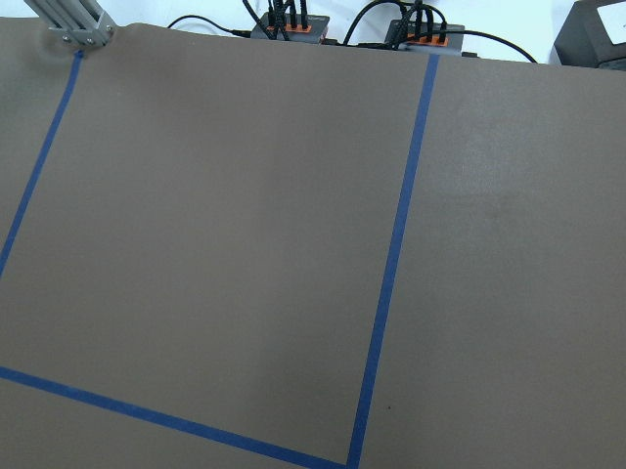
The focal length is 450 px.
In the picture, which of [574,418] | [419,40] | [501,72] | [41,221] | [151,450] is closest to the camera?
[574,418]

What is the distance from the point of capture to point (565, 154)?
409 millimetres

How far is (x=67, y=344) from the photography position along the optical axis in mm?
436

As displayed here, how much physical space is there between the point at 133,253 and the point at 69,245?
73 millimetres

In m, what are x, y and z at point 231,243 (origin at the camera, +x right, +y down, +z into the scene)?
(-0.079, 0.011, 0.437)

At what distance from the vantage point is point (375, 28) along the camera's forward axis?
0.587 metres

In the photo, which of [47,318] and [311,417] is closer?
[311,417]

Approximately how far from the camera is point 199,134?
1.562ft

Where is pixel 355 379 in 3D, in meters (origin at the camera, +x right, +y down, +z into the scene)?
(0.036, 0.125, 0.385)

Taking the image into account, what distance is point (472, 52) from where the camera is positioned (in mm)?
547

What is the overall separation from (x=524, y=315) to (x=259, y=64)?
36.1 cm

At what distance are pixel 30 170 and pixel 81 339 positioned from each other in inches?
8.03

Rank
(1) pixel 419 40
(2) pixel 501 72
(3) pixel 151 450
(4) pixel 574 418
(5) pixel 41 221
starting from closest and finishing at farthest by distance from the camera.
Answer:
(4) pixel 574 418
(3) pixel 151 450
(2) pixel 501 72
(5) pixel 41 221
(1) pixel 419 40

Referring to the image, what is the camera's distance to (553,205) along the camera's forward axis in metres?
0.399

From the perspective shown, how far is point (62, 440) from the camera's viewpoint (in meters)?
0.411

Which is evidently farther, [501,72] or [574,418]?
[501,72]

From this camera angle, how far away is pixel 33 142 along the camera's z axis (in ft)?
1.666

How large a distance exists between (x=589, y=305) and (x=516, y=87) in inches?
8.34

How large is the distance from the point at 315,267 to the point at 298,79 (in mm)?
202

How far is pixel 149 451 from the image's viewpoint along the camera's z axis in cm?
39.6

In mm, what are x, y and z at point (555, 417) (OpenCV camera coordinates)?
(190, 146, 354)

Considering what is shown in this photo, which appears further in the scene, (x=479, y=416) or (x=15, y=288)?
(x=15, y=288)

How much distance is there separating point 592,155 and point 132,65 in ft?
1.591
